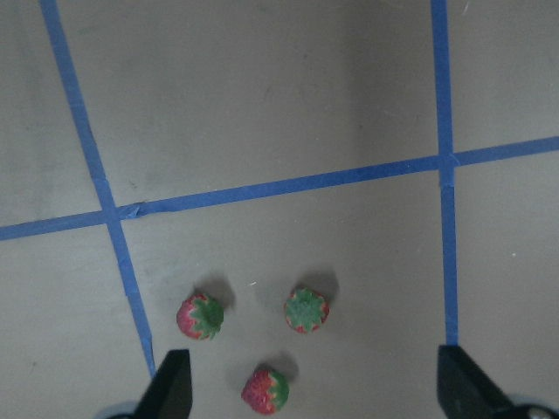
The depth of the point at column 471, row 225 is 29.3 cm.
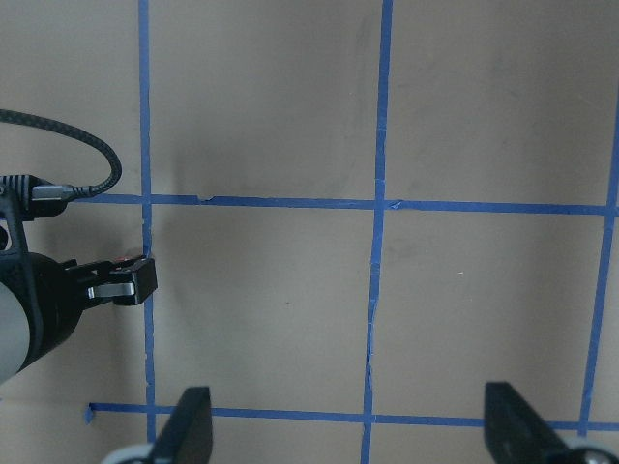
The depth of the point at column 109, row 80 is 45.5 cm.
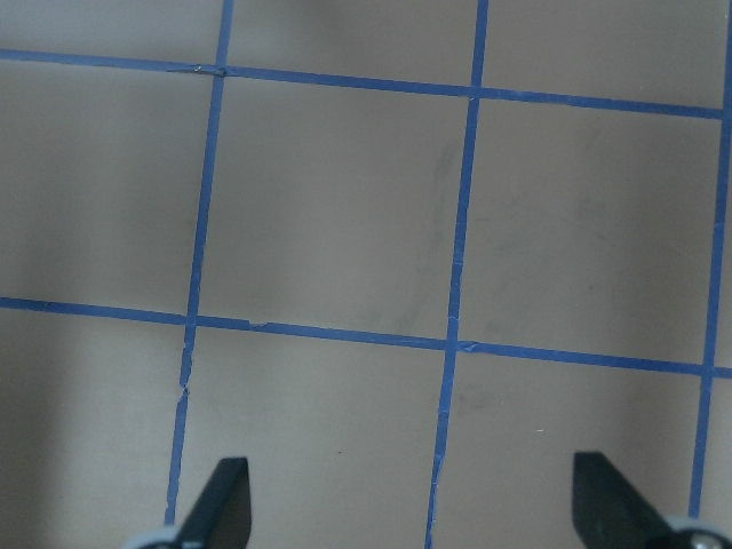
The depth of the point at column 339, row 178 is 49.6 cm.
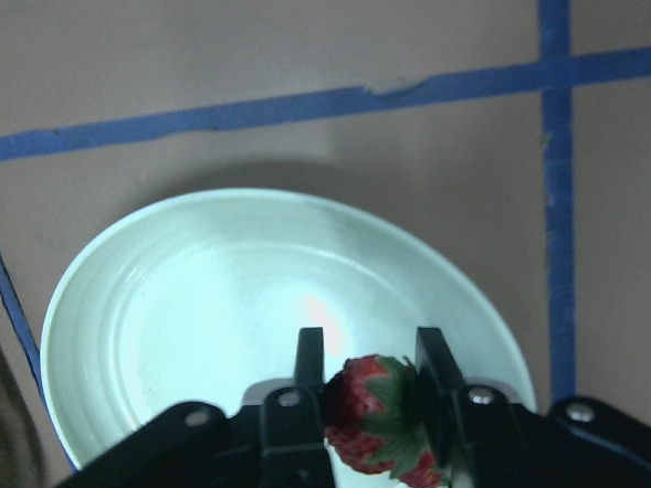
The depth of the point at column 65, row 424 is 22.9 cm.
